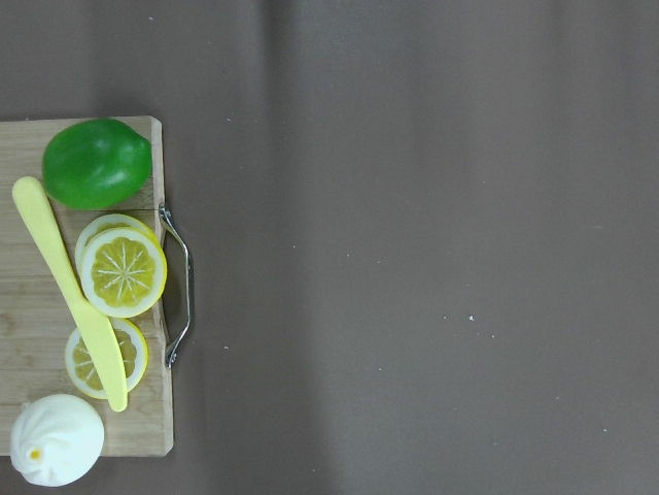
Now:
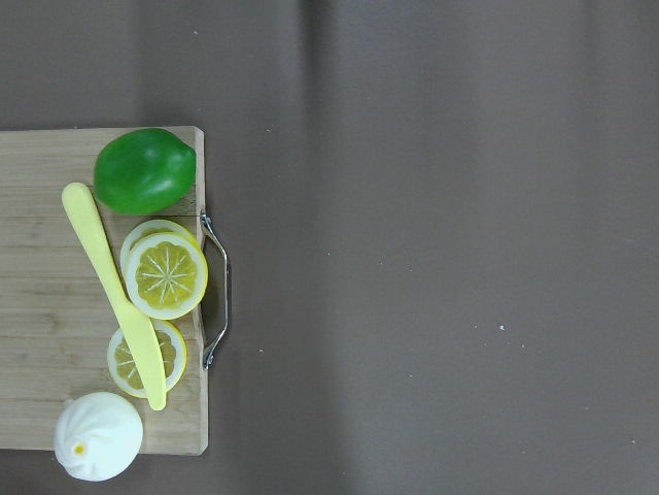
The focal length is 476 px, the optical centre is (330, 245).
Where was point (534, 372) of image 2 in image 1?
[505, 363]
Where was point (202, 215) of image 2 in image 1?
[161, 208]
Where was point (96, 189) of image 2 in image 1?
[45, 183]
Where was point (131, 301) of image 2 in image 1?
[87, 300]
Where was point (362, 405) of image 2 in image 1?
[331, 401]
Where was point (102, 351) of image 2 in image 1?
[59, 351]
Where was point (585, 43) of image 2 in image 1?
[551, 26]
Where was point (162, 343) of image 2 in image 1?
[121, 342]
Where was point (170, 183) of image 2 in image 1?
[123, 175]
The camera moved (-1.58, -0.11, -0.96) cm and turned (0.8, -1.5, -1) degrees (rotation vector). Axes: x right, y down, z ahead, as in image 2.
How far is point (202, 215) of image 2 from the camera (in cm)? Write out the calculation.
Same point in image 1: (161, 208)
Lens distortion: small
Without the rotation = (161, 208) rotated by (-0.8, 1.5, 1) degrees = (176, 212)
Shift in x = 176 - 202 = -26 px
Pixels from centre = 176 - 330 = -154 px
Depth = (focal length * move right - pixels from centre * move ahead) / shift = (476 * (-1.58) - (-154) * (-0.96)) / (-26) = (-752.08 - 147.84) / (-26) = -899.92 / (-26) = 34.6 cm
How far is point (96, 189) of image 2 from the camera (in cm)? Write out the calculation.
Same point in image 1: (45, 183)
Lens distortion: small
Without the rotation = (45, 183) rotated by (-0.8, 1.5, 1) degrees = (63, 186)
Shift in x = 63 - 96 = -33 px
Pixels from centre = 63 - 330 = -267 px
Depth = (focal length * move right - pixels from centre * move ahead) / shift = (476 * (-1.58) - (-267) * (-0.96)) / (-33) = (-752.08 - 256.32) / (-33) = -1008.4 / (-33) = 30.6 cm
